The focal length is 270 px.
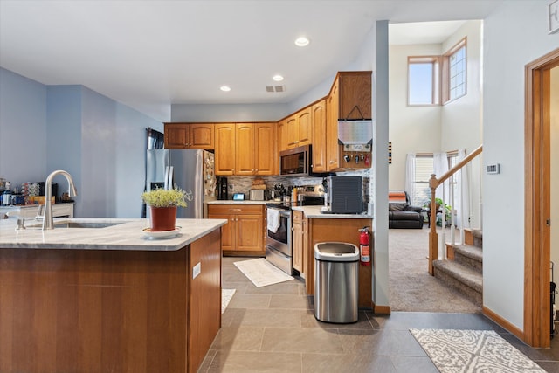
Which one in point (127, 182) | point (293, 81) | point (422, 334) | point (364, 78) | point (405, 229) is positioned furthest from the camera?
point (405, 229)

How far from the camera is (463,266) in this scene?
3.23m

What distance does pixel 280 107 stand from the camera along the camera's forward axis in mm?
5117

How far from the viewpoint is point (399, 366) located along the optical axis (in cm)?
181

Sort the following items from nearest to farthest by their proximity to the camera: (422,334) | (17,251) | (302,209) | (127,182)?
(17,251), (422,334), (302,209), (127,182)

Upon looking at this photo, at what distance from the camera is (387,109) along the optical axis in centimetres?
255

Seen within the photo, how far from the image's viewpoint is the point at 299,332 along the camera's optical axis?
2.23m

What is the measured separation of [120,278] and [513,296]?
2930mm

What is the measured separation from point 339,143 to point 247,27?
1.49 meters

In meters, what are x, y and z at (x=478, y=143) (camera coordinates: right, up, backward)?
(5.06, 1.09, -6.80)

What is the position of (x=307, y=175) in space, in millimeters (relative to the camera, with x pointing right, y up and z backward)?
(430, 177, -4164)

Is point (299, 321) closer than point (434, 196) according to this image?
Yes

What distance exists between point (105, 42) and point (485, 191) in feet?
13.7

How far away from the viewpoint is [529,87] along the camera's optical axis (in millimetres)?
2031

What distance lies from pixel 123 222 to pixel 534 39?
139 inches

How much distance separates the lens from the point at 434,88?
8602 mm

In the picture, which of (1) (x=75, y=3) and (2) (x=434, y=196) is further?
(2) (x=434, y=196)

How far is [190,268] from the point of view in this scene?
1593 millimetres

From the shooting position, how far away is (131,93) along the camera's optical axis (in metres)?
4.62

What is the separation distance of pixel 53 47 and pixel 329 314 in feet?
13.5

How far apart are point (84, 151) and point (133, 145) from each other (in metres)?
1.48

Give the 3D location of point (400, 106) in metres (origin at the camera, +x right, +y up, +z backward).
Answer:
(3.96, 2.63, -8.73)

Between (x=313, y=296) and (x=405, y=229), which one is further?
(x=405, y=229)
